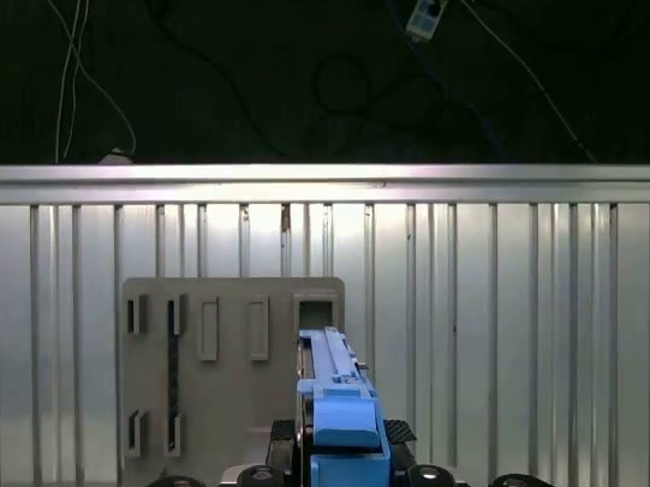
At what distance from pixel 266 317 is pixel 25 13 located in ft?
4.339

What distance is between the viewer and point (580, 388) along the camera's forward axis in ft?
1.524

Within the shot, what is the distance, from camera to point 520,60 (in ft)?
4.326

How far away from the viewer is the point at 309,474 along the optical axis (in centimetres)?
12.3

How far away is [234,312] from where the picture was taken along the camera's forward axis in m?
0.439

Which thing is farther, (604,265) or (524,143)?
(524,143)

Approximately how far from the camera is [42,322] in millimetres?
437

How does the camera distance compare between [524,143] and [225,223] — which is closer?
[225,223]

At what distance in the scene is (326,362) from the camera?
188mm

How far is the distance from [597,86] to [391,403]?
124.7cm

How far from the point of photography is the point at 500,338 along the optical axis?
0.462 m

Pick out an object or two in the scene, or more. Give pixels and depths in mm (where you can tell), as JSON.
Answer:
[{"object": "tray", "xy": [226, 364], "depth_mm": 438}, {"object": "disk", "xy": [333, 380]}]

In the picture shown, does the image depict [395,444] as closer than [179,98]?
Yes

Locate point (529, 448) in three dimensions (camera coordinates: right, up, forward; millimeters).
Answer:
(198, -199, 460)

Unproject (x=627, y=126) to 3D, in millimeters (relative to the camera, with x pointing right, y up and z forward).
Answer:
(821, 317, 1326)

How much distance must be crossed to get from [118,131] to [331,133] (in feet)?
1.872

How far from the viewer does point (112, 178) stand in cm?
44.5

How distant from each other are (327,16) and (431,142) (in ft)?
1.437
